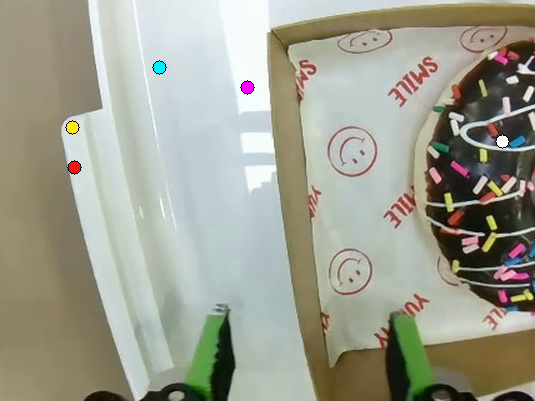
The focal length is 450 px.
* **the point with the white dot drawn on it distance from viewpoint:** 5 inches.
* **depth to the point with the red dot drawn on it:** 6 inches.
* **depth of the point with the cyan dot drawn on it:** 6 inches.
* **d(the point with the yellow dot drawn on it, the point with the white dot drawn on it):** 5 inches.
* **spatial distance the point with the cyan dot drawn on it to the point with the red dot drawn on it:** 2 inches.
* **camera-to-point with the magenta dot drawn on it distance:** 6 inches.
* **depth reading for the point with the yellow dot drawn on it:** 6 inches.
